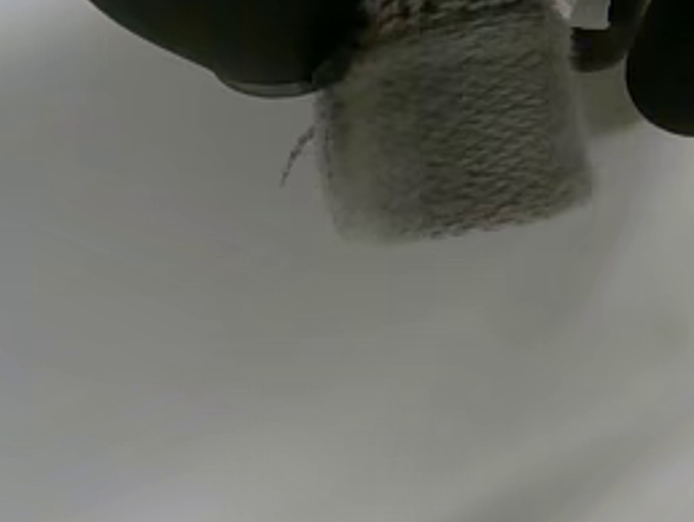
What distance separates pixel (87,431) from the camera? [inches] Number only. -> 8.7
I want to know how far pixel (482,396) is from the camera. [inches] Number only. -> 9.0
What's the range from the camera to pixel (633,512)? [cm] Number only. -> 23.1
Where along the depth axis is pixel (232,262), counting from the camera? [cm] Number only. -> 22.3
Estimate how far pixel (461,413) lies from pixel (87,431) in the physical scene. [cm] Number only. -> 7.4
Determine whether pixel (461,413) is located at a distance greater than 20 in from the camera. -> No
